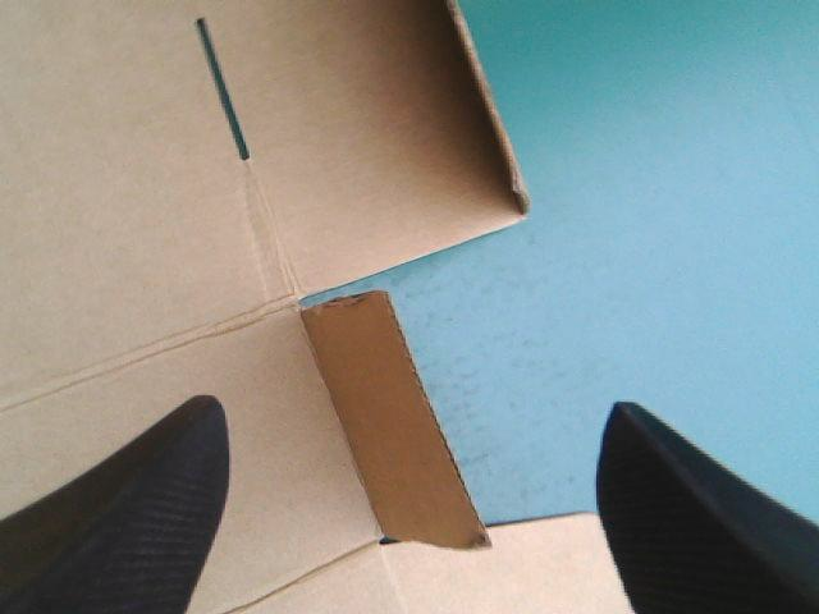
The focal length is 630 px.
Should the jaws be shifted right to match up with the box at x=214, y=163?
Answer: no
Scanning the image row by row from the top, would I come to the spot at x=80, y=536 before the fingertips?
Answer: no
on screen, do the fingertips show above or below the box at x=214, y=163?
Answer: below
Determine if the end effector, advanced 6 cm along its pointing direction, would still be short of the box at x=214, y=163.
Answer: yes
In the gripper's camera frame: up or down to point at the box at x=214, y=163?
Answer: up
